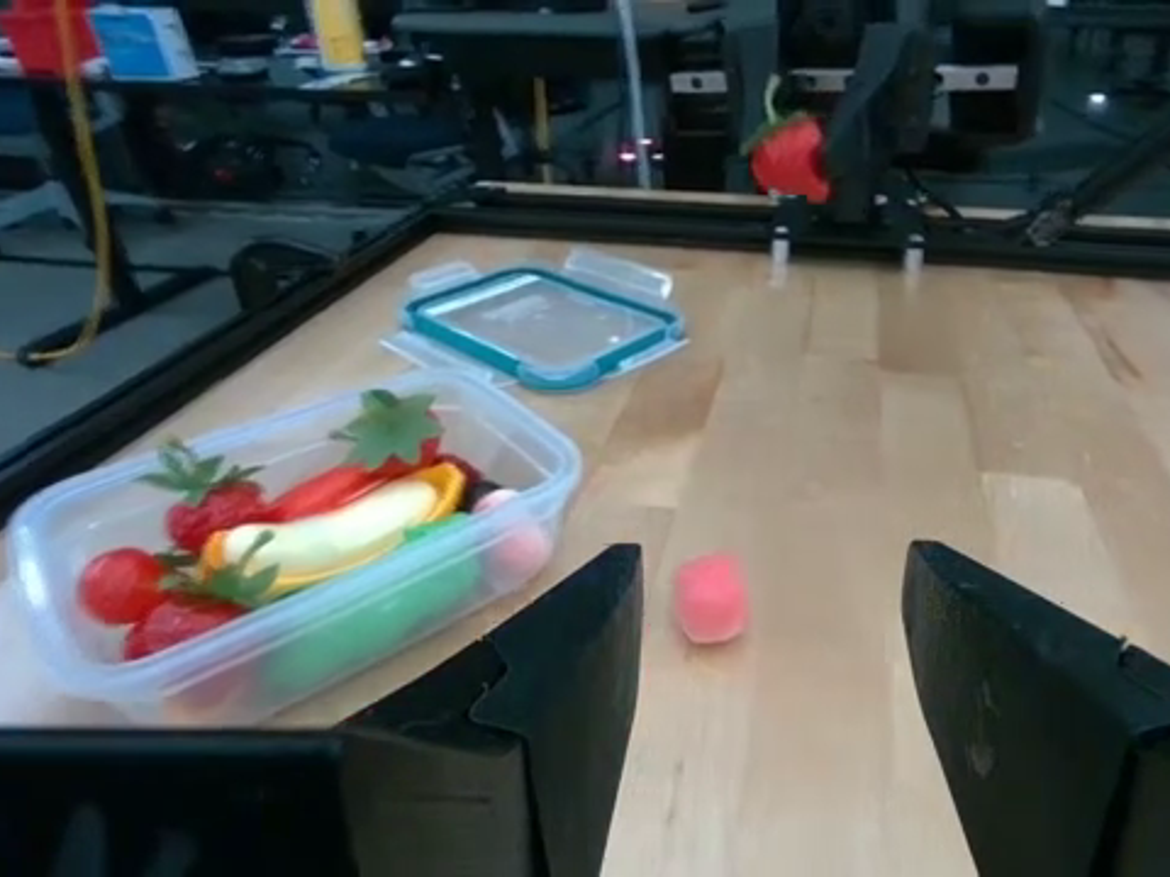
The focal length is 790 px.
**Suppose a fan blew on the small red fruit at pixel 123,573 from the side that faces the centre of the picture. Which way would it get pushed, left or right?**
left

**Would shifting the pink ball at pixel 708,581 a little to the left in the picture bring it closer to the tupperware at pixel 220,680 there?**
yes

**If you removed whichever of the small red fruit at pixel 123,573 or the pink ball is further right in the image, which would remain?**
the small red fruit

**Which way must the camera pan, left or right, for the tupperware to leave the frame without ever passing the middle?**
right

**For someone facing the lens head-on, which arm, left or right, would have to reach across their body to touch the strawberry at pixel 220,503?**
left

